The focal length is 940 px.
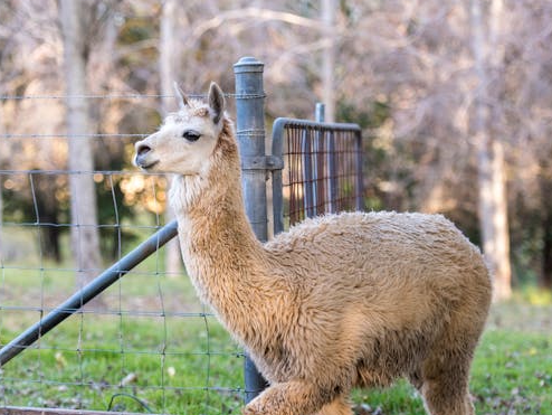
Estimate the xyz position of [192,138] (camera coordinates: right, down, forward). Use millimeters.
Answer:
(-404, -336, 4566)

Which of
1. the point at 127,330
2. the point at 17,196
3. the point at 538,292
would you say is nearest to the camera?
the point at 127,330

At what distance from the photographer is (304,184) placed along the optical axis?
581cm

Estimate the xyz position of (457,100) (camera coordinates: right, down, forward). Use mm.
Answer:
(3620, -2138, 18854)

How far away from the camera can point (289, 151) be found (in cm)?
547

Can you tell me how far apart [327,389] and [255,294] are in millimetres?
589

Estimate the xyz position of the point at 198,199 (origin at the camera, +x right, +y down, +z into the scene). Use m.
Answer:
(-0.38, -0.04, 4.60)

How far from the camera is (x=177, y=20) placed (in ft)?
66.5

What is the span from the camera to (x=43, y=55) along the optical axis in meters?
22.0

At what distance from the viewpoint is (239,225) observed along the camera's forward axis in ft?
15.4

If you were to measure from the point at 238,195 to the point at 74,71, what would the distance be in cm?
790

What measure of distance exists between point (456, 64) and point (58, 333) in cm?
1173

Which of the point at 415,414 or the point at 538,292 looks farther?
the point at 538,292

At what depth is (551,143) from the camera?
789 inches

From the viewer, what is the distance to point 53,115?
22170mm

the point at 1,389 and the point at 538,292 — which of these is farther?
the point at 538,292

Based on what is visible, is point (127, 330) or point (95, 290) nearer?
point (95, 290)

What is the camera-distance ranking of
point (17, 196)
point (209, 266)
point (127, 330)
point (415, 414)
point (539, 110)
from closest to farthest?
1. point (209, 266)
2. point (415, 414)
3. point (127, 330)
4. point (539, 110)
5. point (17, 196)

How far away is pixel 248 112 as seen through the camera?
16.9 feet

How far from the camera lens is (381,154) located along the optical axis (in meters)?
24.3

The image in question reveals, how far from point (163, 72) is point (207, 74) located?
155cm

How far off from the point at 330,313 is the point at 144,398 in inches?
94.4

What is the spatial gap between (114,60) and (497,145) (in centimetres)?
926
